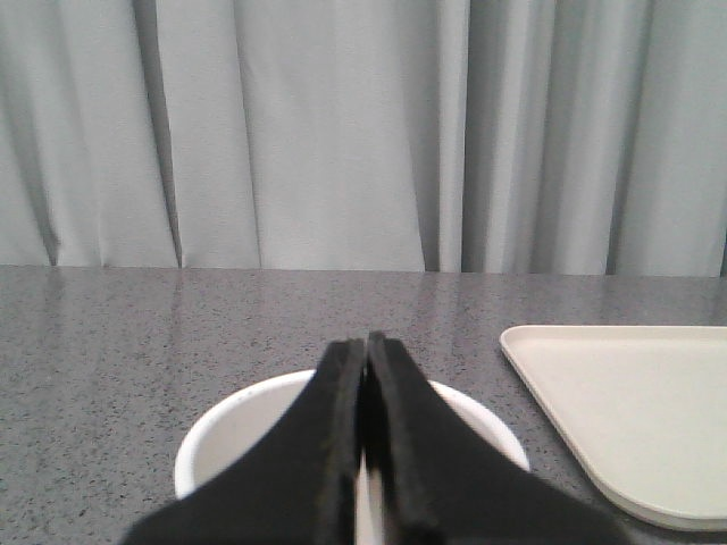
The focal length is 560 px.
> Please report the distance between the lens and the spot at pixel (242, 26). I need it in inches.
Maybe 23.5 in.
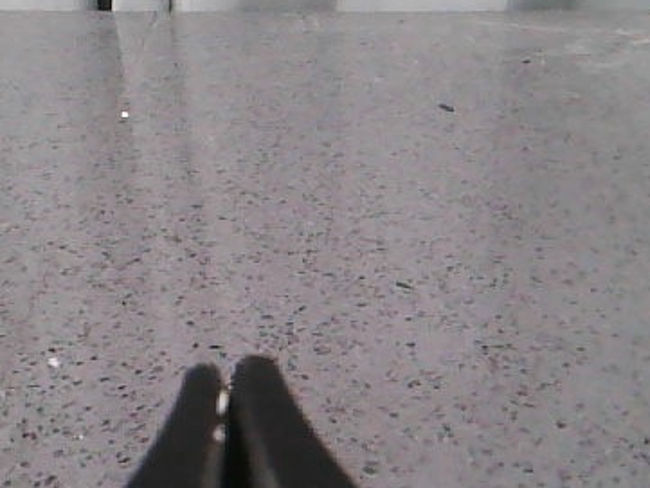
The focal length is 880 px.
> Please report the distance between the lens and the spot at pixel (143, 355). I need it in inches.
Maybe 10.3 in.
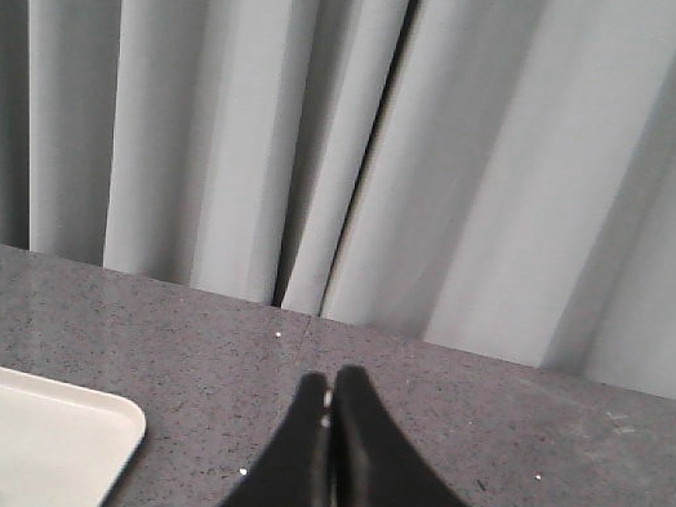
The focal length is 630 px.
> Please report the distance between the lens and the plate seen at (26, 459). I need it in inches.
Maybe 16.6 in.
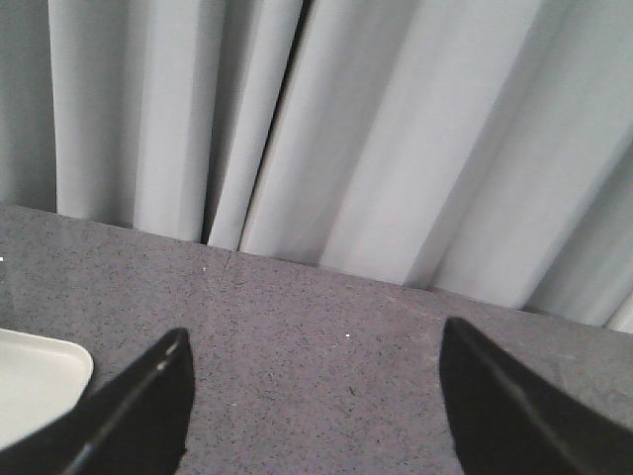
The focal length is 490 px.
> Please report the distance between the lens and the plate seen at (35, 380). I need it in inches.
Maybe 17.2 in.
